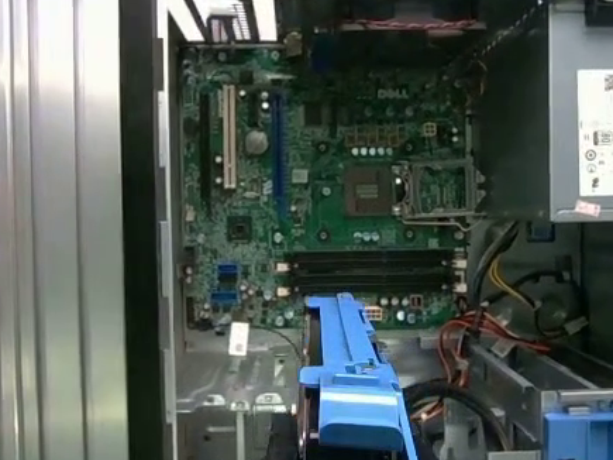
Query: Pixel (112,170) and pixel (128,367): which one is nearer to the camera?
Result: Pixel (128,367).
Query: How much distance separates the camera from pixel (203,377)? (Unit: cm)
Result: ~40.8 cm.
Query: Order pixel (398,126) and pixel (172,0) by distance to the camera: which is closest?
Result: Pixel (172,0).
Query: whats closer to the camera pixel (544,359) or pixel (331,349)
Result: Pixel (331,349).
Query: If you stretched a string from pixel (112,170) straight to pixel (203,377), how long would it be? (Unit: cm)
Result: ~20.5 cm.
